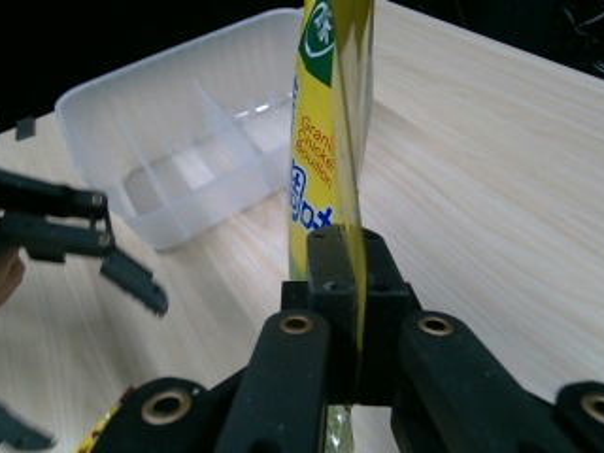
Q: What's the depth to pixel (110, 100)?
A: Looks like 36 cm.
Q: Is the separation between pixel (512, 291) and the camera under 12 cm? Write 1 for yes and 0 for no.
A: 0
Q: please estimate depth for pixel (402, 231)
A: It's 32 cm away.
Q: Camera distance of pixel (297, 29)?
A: It's roughly 40 cm from the lens.
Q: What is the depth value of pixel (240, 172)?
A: Maybe 32 cm.
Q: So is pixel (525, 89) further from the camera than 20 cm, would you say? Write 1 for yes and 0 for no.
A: 1
